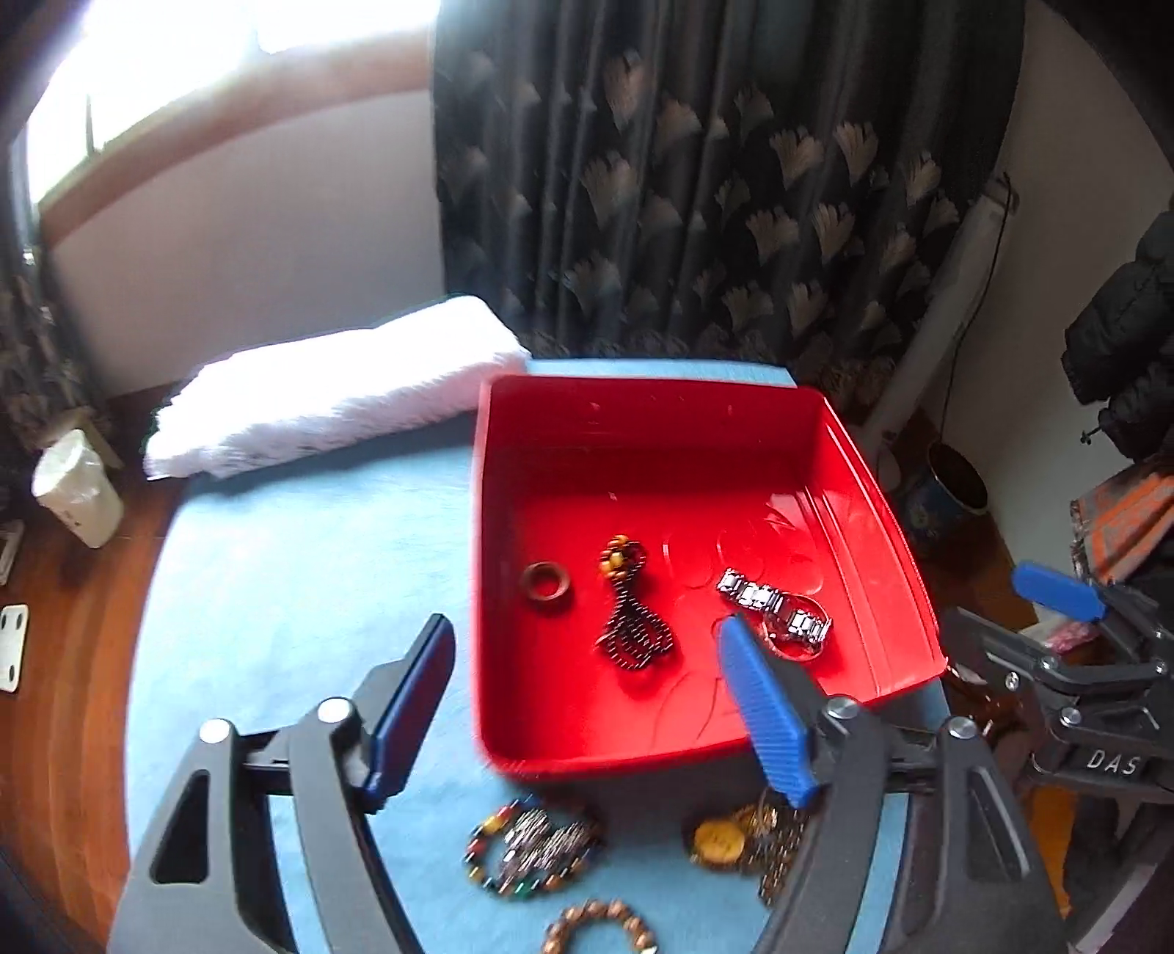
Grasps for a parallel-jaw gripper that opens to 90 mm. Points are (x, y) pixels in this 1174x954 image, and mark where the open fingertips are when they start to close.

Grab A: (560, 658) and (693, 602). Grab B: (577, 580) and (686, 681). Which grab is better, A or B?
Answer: A

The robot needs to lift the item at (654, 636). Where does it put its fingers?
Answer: [[595, 610], [652, 597]]

